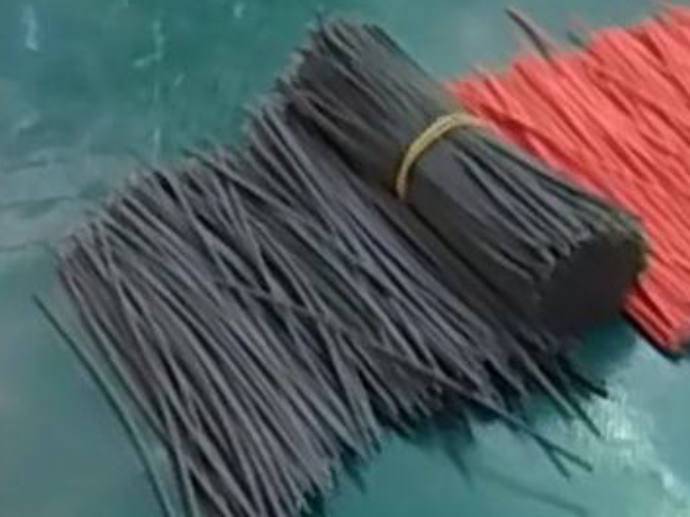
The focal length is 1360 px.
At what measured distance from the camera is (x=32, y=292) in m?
0.382

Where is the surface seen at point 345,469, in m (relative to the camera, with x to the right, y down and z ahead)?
(0.000, 0.049, 0.329)

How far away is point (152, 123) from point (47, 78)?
0.157 ft

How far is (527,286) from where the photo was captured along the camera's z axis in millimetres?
339

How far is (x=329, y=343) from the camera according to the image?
349 mm

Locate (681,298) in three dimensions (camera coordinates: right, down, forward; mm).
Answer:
(86, 10, 354)

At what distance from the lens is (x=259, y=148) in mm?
405

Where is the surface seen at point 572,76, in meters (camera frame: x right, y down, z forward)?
(0.070, -0.056, 0.422)

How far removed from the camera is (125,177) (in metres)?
0.410

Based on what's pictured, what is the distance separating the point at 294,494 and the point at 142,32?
0.212 meters

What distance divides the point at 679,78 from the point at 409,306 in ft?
0.424

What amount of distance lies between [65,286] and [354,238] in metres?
0.082

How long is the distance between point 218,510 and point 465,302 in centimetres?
8.1

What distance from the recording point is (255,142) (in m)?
0.406

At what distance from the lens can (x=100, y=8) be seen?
493 millimetres

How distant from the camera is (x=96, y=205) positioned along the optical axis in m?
0.402

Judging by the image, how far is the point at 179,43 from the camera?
46.4 centimetres

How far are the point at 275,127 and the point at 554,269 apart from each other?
10.8cm
